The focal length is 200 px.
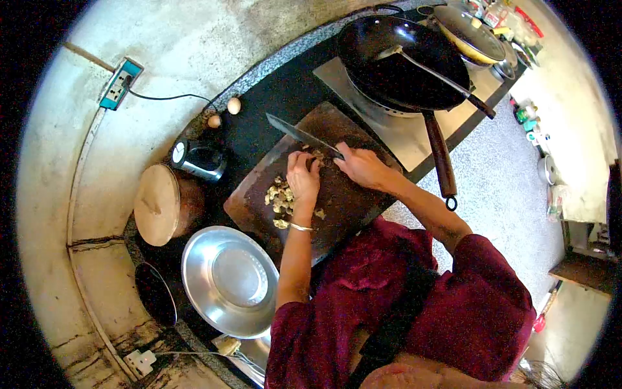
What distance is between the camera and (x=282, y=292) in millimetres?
364

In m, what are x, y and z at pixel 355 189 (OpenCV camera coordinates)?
(0.087, -0.046, 0.491)

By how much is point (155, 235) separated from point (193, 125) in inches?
14.58

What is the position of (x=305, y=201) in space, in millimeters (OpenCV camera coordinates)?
(-33, -13, 431)

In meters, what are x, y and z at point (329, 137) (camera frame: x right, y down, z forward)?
(0.022, -0.182, 0.493)

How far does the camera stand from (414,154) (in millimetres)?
656

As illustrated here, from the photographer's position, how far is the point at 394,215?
133.8 cm

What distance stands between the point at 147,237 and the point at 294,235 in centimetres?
50.2

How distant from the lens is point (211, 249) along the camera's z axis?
517mm

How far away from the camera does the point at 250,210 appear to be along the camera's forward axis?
52.6cm

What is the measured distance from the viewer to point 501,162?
3.915 feet

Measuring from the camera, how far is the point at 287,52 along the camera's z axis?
493mm

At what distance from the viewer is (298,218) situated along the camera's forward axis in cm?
42.7

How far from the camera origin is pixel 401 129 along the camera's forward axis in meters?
0.644
